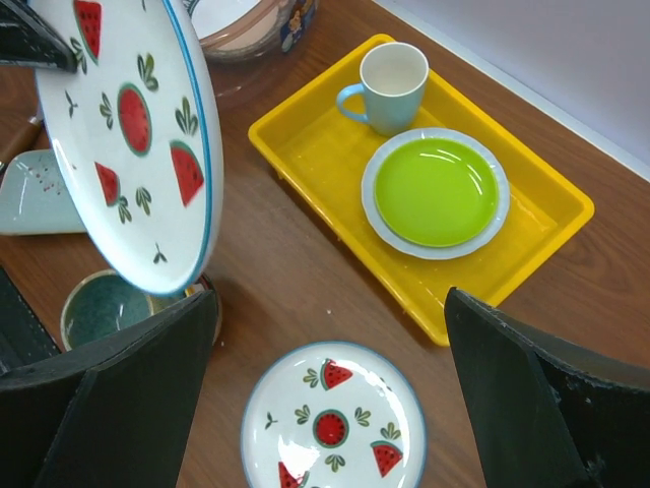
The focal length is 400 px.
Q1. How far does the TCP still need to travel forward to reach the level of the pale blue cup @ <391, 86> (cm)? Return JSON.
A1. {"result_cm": 40.5}

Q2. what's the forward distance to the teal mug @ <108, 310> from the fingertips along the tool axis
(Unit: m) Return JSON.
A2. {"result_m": 0.134}

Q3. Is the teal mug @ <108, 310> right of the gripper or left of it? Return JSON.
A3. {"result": "left"}

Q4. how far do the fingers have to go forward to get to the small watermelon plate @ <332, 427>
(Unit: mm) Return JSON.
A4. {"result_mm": 53}

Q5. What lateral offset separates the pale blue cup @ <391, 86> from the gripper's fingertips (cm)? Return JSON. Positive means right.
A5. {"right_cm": 7.6}

